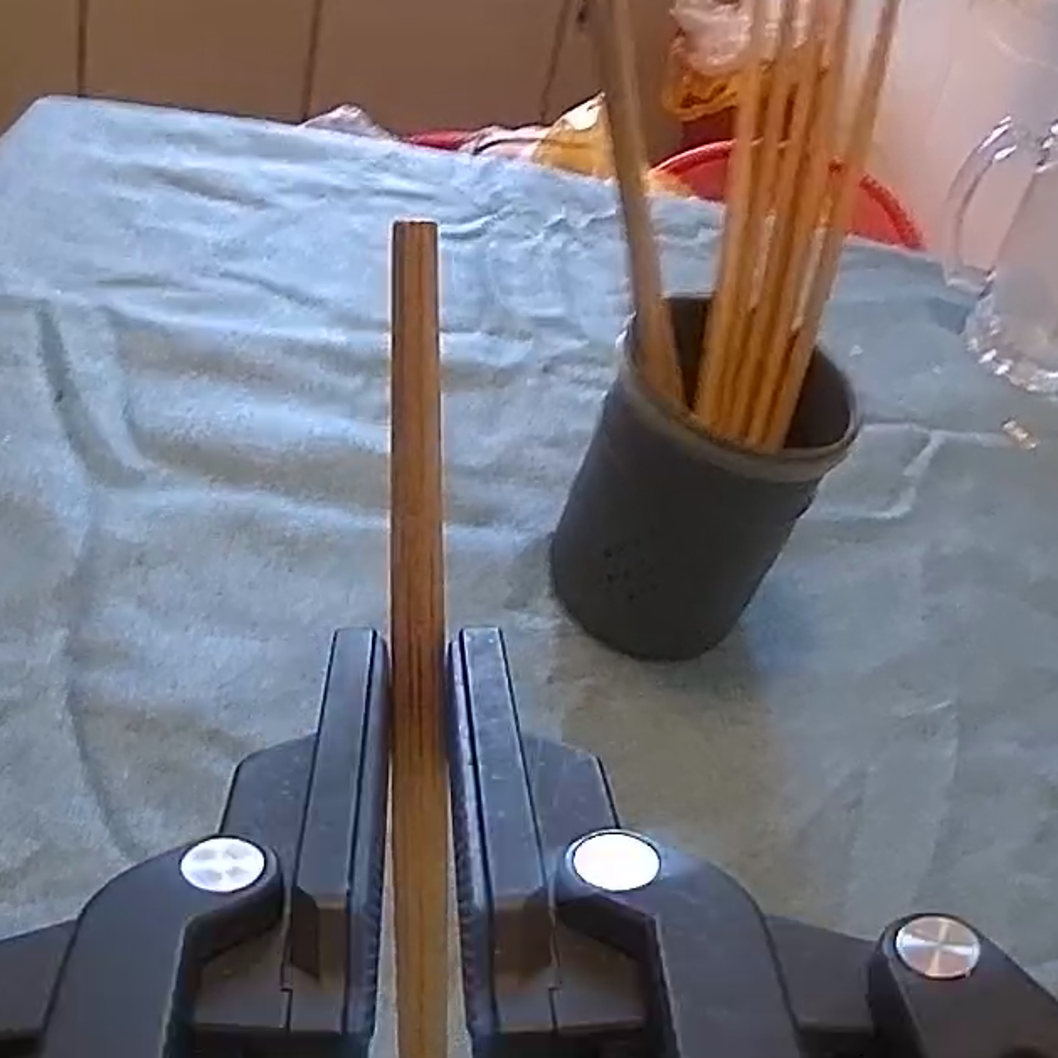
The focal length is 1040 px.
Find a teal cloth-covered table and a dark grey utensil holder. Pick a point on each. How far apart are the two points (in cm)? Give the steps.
Teal cloth-covered table: pixel (26, 552), depth: about 33.1 cm
Dark grey utensil holder: pixel (702, 518), depth: about 30.4 cm
Difference across the image: about 22.0 cm
Depth difference = 33.1 - 30.4 = 2.7 cm
Total distance = sqrt(difference across the image^2 + depth difference^2) = sqrt(22.0^2 + 2.7^2) = 22.2 cm
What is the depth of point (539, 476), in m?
0.41
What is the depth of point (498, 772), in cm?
9.2
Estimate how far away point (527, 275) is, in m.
0.53
